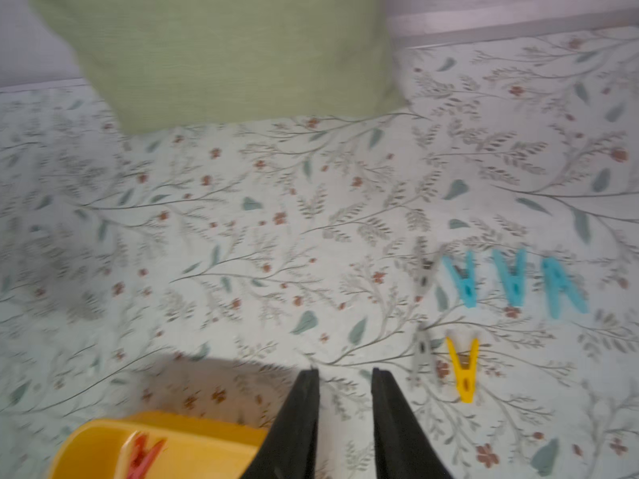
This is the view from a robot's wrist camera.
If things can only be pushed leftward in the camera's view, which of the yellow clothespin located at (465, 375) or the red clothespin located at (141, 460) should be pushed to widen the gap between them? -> The red clothespin.
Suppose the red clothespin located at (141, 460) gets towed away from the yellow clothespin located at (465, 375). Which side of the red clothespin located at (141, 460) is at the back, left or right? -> Right.
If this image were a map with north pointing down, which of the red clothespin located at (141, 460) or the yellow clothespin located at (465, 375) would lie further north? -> The red clothespin.
